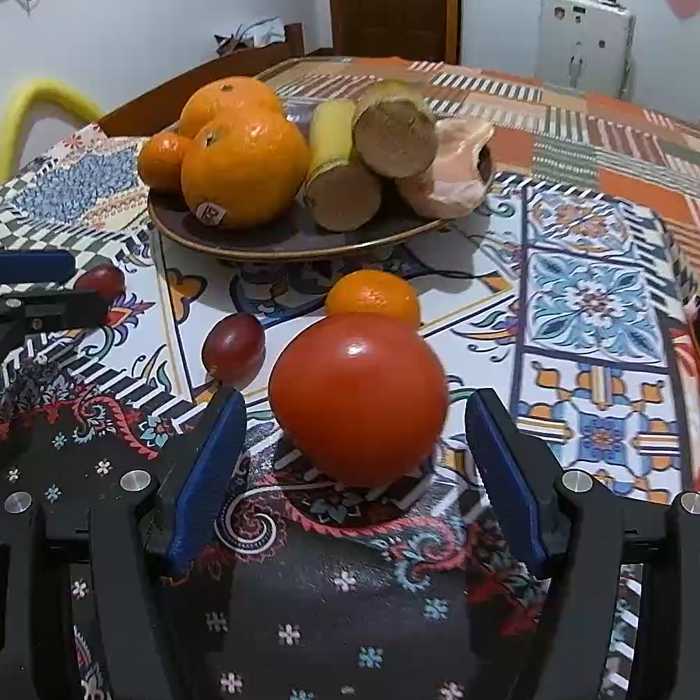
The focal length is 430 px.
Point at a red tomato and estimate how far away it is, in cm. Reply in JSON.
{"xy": [359, 394], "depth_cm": 9.9}
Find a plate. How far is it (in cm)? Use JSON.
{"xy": [294, 238], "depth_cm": 19.7}
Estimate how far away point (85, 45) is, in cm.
108.0
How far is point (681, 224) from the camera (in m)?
0.531
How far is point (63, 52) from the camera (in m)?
1.004
